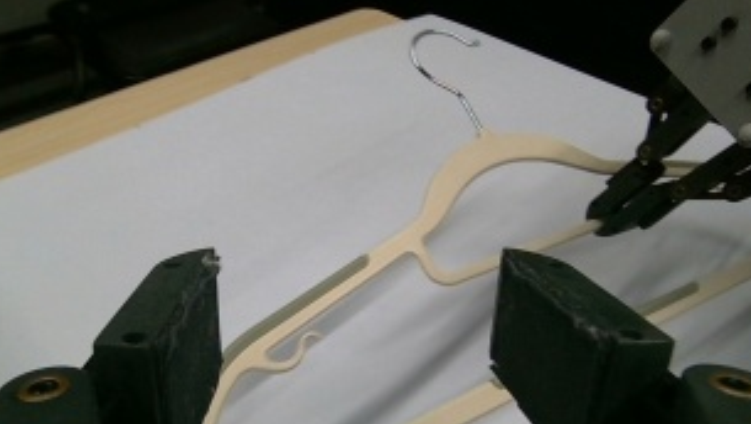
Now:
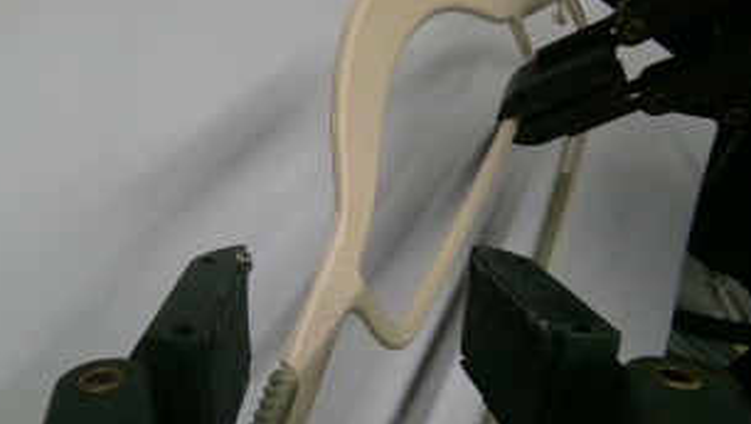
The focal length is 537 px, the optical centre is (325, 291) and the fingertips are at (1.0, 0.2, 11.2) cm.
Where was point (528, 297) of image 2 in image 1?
[571, 302]
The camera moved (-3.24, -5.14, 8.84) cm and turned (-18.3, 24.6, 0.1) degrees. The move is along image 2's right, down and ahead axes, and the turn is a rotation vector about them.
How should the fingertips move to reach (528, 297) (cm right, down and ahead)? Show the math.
Match in image 1: (571, 302)
Lens distortion: small
Corrected for the turn = (571, 302) rotated by (18.3, -24.6, -0.1) degrees = (328, 130)
Shift in x = 328 - 528 = -200 px
Pixels from centre = 328 - 325 = 3 px
Depth = (focal length · move right - pixels from centre · move ahead) / shift = (537 · (-3.24) - 3 · 8.84) / (-200) = (-1739.88 - 26.52) / (-200) = -1766.4 / (-200) = 8.8 cm
Right of the camera = (x - centre x) · depth / focal length = (528 - 325) · 8.8 / 537 = 3.3 cm
Down from the camera = (y - centre y) · depth / focal length = (297 - 291) · 8.8 / 537 = 0.1 cm
Offset = (right, down, depth) - fingertips = (3.3, 0.1, 8.8) - (1.0, 0.2, 11.2) = (2.3, -0.1, -2.4) cm
Would closing now pinch that exact spot? maybe
